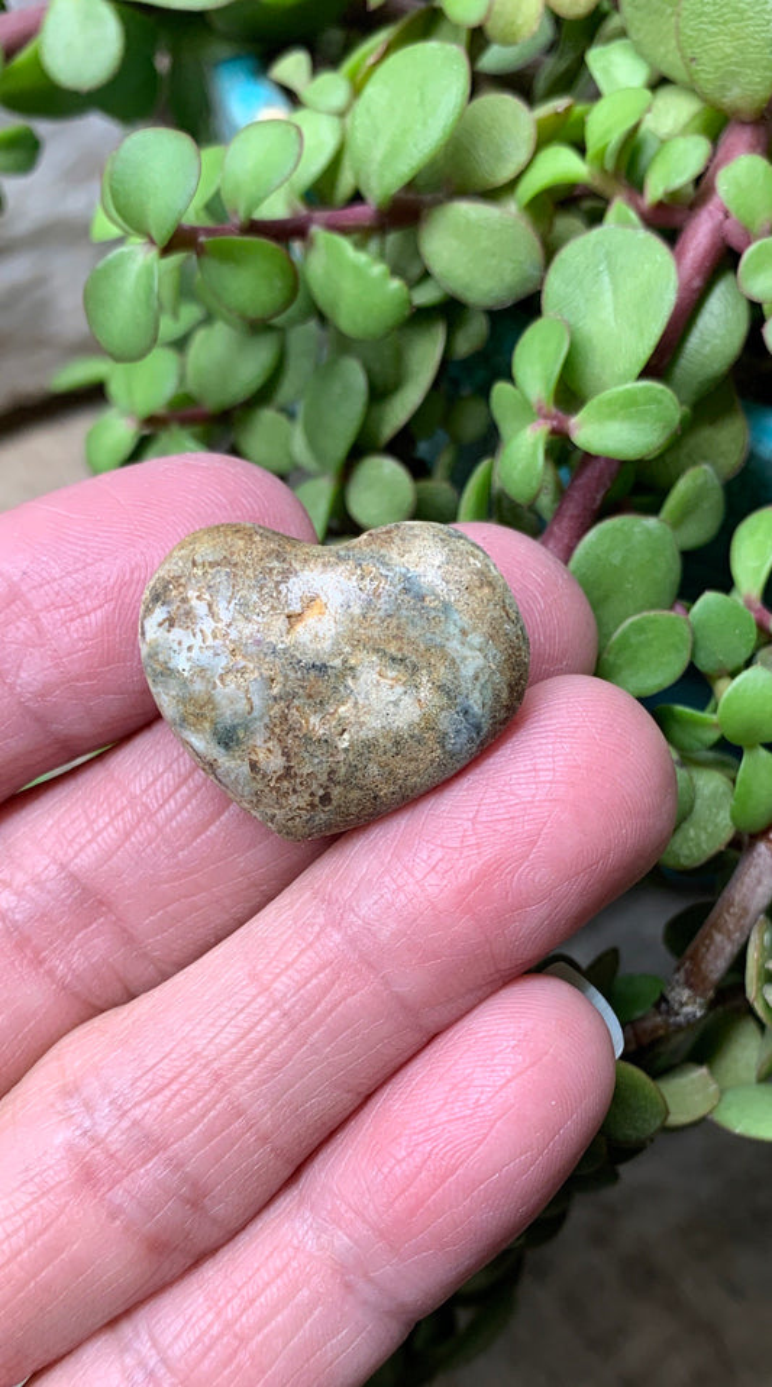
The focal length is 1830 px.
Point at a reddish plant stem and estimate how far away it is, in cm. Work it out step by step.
Pixel: (690, 290)
Endpoints: (559, 555), (759, 120)
Size in pixels = √((759 - 559)² + (555 - 120)²) = 479 px
True size ≈ 4.7 cm
Distance = focal length × true size / size in pixels = 1830 × 4.7 / 479 = 18.0 cm
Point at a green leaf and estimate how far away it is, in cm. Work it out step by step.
Pixel: (610, 303)
Endpoints: (594, 394), (624, 228)
Size in pixels = √((624 - 594)² + (394 - 228)²) = 169 px
True size ≈ 1.6 cm
Distance = focal length × true size / size in pixels = 1830 × 1.6 / 169 = 17.3 cm
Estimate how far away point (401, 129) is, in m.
0.18
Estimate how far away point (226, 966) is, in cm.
17.4
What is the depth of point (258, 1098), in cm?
17.1
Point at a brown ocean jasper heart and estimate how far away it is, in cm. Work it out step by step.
Pixel: (332, 666)
Endpoints: (144, 663), (526, 666)
Size in pixels = √((526 - 144)² + (666 - 663)²) = 382 px
True size ≈ 3.4 cm
Distance = focal length × true size / size in pixels = 1830 × 3.4 / 382 = 16.3 cm
